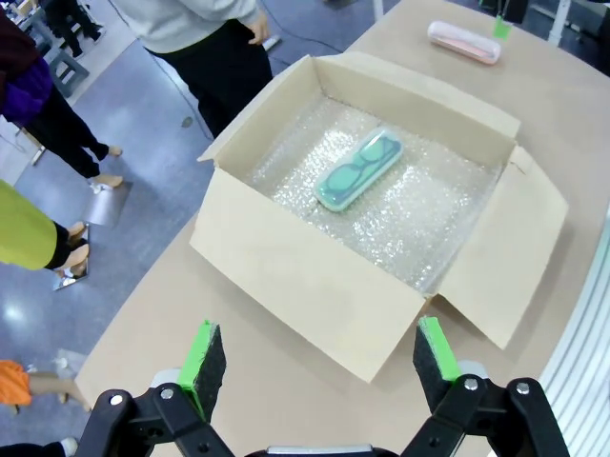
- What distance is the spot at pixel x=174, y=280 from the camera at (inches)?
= 21.2
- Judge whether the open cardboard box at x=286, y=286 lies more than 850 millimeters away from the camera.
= nope
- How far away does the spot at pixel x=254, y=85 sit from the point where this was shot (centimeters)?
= 96.6
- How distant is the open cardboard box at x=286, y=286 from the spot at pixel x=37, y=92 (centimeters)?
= 156.8
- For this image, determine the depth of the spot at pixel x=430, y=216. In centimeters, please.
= 48.6
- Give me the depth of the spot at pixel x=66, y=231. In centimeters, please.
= 153.0
